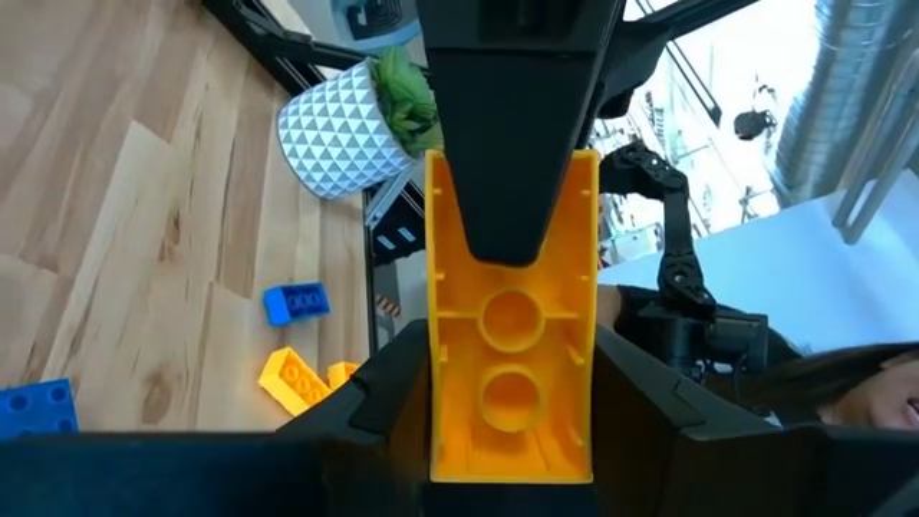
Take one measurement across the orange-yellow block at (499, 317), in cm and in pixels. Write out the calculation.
Physical size ≈ 3.2 cm
Edge pixels: (430, 317), (595, 317)
Apparent size = 595 - 430 = 165 px
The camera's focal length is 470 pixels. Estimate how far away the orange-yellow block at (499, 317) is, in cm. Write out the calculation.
Depth = focal length · physical size / apparent size = 470 · 3.2 / 165 = 9.1 cm
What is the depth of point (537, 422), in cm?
9.5
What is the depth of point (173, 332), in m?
0.32
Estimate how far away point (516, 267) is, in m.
0.09
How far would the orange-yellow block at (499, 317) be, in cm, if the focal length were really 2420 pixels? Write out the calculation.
Depth = focal length · physical size / apparent size = 2420 · 3.2 / 165 = 46.9 cm
